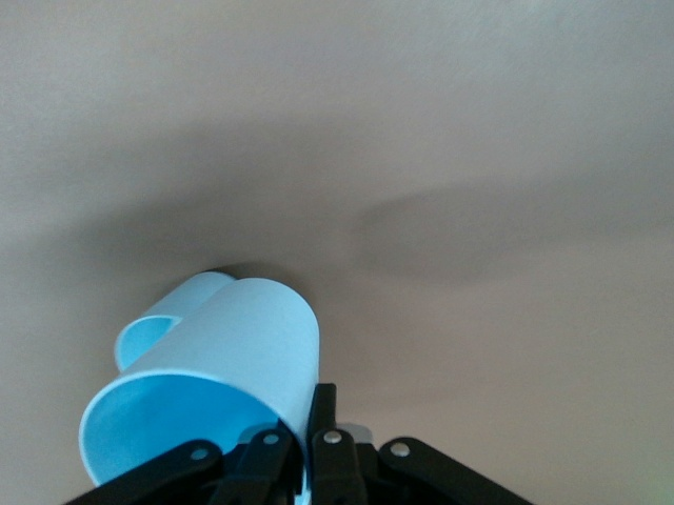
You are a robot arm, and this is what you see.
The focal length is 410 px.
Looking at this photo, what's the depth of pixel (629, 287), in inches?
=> 11.9
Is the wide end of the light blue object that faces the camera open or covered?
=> The wide end facing the camera is open.
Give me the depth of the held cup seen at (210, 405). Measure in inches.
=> 7.7
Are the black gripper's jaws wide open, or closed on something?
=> The jaws are closed on the wall of the light blue object.
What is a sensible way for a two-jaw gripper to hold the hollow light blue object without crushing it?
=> Pinch its wall gently, with one jaw inside the rim and the other outside.
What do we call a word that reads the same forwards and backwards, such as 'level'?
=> Such a word is called a palindrome.
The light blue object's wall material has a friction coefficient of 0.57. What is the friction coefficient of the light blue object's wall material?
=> Its friction coefficient is 0.57.
